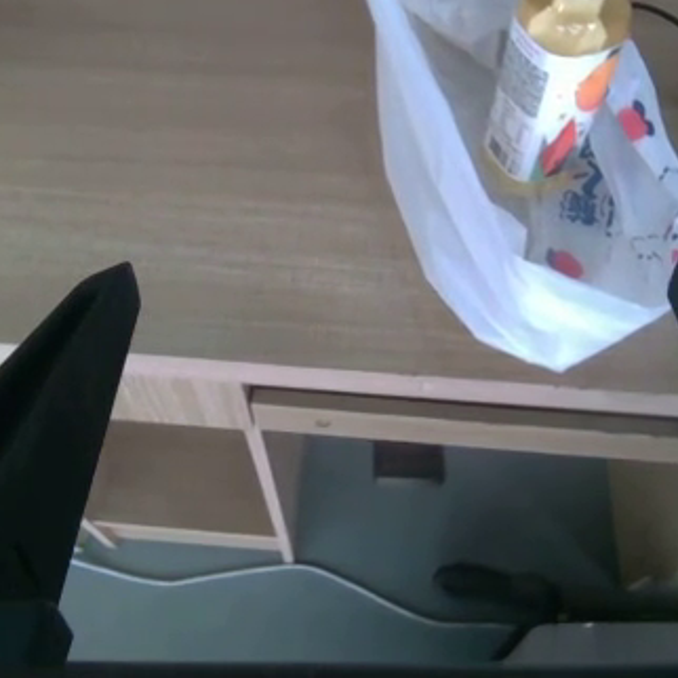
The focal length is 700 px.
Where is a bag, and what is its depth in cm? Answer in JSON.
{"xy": [554, 285], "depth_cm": 34.8}
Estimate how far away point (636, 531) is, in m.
0.964
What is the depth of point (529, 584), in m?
1.011
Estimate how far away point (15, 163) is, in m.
0.513
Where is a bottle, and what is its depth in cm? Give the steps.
Position in the image: (573, 15)
Opposite edges: (505, 40), (610, 77)
Span in the image = √((610 - 505)² + (77 - 40)²) = 111 px
True span ≈ 6.8 cm
Distance from the camera = focal length × true span / span in the image = 700 × 6.8 / 111 = 42.9 cm
